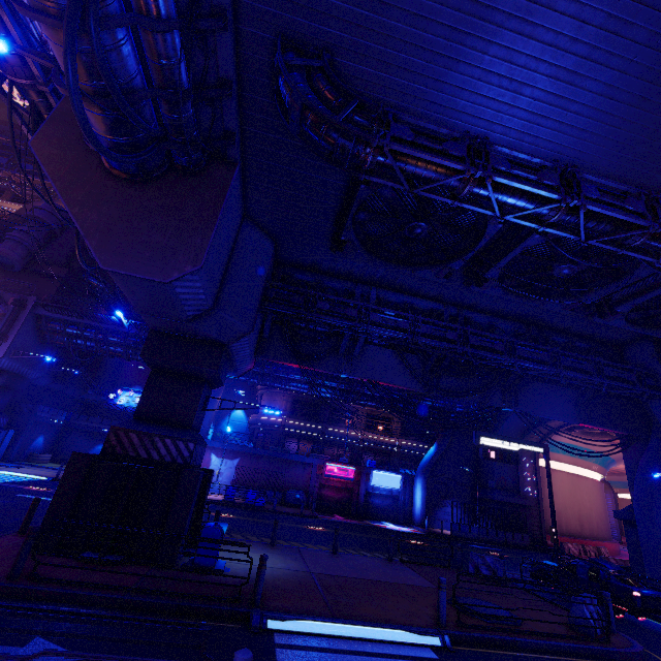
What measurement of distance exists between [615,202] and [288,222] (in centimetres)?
1071

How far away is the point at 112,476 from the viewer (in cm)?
1058

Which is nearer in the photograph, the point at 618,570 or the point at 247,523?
the point at 618,570

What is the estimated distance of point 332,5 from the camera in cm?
736

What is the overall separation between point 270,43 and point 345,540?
76.1 ft

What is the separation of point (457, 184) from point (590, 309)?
39.5 feet

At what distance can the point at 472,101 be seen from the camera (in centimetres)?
871

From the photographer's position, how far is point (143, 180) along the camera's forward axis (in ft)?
33.4

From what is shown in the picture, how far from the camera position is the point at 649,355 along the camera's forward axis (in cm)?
1780

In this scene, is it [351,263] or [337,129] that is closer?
[337,129]

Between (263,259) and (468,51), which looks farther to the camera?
(263,259)

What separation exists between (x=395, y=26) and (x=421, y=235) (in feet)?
19.5

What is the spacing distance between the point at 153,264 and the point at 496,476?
120 feet

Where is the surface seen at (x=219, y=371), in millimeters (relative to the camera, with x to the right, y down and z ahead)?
(-4477, 1645, 13328)

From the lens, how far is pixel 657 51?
724 cm

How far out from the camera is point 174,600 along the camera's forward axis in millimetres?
7797

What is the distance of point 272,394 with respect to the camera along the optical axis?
142ft

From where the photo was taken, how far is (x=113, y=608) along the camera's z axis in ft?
24.2

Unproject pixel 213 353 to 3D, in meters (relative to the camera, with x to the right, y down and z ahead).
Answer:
(-4.66, 0.92, 13.15)

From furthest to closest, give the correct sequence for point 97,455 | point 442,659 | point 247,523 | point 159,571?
point 247,523, point 97,455, point 159,571, point 442,659

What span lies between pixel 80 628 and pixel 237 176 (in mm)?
12293

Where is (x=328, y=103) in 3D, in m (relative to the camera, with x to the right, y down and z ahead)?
(-0.04, -5.47, 7.97)

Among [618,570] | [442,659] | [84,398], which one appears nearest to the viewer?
[442,659]
